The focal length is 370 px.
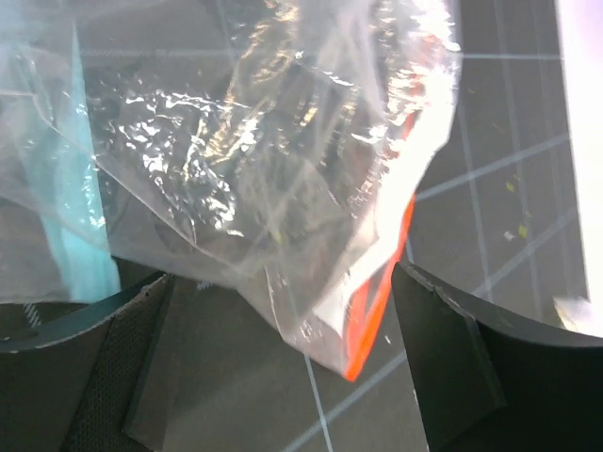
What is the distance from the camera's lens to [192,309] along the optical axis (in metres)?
0.16

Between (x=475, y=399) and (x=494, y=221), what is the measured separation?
29.6 centimetres

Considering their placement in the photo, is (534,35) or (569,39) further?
(569,39)

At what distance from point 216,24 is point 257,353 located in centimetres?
16.1

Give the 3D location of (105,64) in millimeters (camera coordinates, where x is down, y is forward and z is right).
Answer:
(-66, 148, -79)

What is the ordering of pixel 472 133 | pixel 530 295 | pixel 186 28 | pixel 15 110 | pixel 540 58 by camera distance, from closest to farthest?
pixel 15 110 < pixel 186 28 < pixel 472 133 < pixel 530 295 < pixel 540 58

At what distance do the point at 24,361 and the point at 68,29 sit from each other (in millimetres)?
132

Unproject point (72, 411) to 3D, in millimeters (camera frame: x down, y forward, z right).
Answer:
(37, 74, -47)

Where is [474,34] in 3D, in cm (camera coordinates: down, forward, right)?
(-17.6, 33.1, 15.6)

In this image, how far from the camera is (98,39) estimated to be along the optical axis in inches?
5.74

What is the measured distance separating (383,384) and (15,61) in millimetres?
250

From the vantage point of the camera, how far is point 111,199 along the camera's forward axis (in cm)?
14.4

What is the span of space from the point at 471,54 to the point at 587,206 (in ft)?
1.10

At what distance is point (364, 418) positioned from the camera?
23.0cm

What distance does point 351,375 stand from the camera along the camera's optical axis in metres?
0.22

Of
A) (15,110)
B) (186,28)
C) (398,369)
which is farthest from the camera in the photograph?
(398,369)

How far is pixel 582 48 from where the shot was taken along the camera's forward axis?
0.49m

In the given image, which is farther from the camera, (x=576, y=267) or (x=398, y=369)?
(x=576, y=267)

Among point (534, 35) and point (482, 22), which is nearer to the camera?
point (482, 22)

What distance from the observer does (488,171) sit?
1.111ft

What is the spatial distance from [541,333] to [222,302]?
0.13m

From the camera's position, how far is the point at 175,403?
0.520ft

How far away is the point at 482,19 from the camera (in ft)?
1.12
